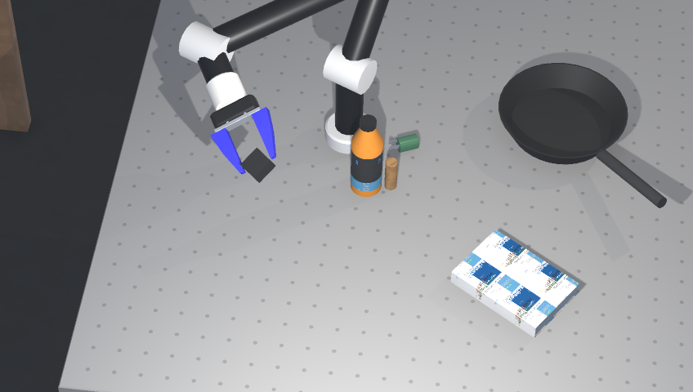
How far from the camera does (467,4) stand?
3.66 m

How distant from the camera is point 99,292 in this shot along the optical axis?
319.0 centimetres

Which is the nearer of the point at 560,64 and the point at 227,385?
the point at 227,385

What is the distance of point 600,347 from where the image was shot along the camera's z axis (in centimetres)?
313.0

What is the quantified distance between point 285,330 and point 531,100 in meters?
0.70

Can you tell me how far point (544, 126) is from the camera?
3445mm

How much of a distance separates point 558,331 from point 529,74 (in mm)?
570

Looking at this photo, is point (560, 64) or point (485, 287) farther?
point (560, 64)

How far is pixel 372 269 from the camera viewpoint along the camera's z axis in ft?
10.60

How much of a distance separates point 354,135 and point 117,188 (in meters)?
0.45

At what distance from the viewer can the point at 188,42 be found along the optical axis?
124.83 inches

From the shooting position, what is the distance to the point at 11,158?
4566 millimetres

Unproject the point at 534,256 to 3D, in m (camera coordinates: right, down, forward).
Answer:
(0.328, 0.106, 3.216)

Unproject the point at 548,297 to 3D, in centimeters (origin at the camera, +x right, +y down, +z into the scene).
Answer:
(34.6, 17.4, 316.0)

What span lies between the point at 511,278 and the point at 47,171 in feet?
5.61

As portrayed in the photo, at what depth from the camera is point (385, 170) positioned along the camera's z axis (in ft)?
10.88

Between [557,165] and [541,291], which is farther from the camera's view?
[557,165]
